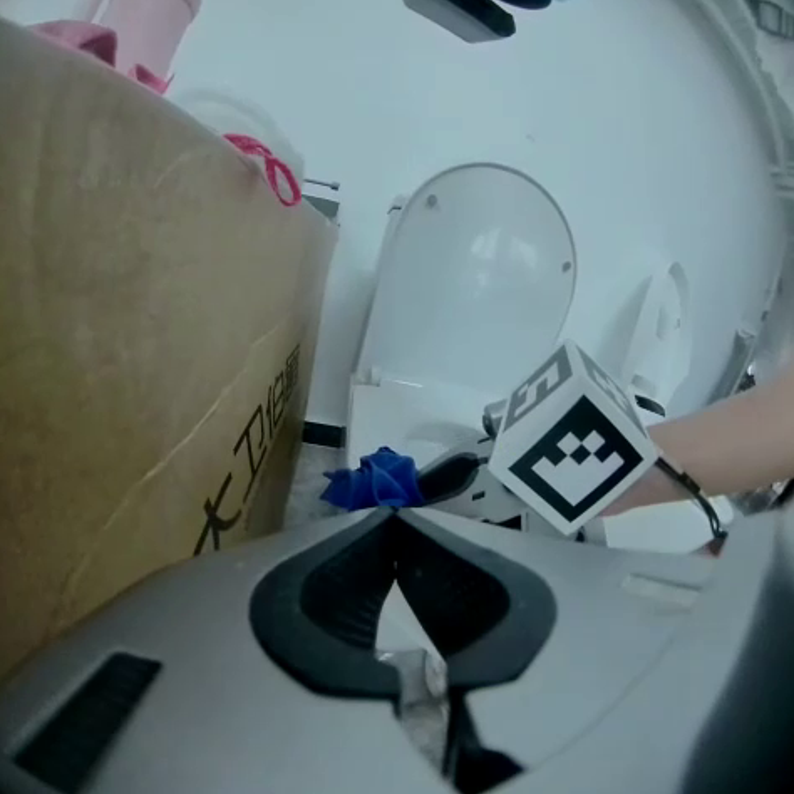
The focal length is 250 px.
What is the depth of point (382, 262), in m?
0.364
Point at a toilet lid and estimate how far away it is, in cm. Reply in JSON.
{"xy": [476, 267], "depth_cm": 38.1}
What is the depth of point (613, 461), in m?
0.092
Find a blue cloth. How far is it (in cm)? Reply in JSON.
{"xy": [387, 479], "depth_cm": 20.1}
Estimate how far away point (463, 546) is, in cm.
6.6
